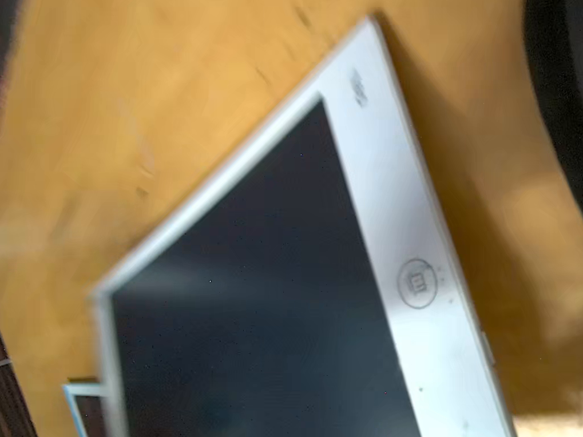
<question>Tell me the depth offset from the white bezel at (437, 361) to the spot at (222, 206).
1) 4 cm
2) 19 cm
3) 9 cm</question>
<answer>3)</answer>
<question>How far from the camera would you say the spot at (249, 209) is?
1) 18 cm
2) 27 cm</question>
<answer>1)</answer>
<question>What's the depth to the spot at (45, 18)?
1) 34 cm
2) 61 cm
3) 111 cm</question>
<answer>1)</answer>
<question>What distance separates the spot at (45, 18) from the white bezel at (437, 361)?
1) 161 cm
2) 36 cm
3) 76 cm</question>
<answer>2)</answer>
<question>So how far away from us is the spot at (107, 68) in this picture?
1) 10 cm
2) 17 cm
3) 28 cm
4) 6 cm</question>
<answer>3)</answer>
<question>Depth order question: does the spot at (520, 282) come after the spot at (328, 301) going away from the camera?
1) No
2) Yes</question>
<answer>1)</answer>
<question>If I drew a straight line from the spot at (107, 68) to the spot at (222, 206), how long would it be?
1) 14 cm
2) 8 cm</question>
<answer>1)</answer>
<question>Tell me the distance from the camera to the spot at (429, 39).
1) 6 cm
2) 3 cm
3) 2 cm
4) 11 cm</question>
<answer>4)</answer>
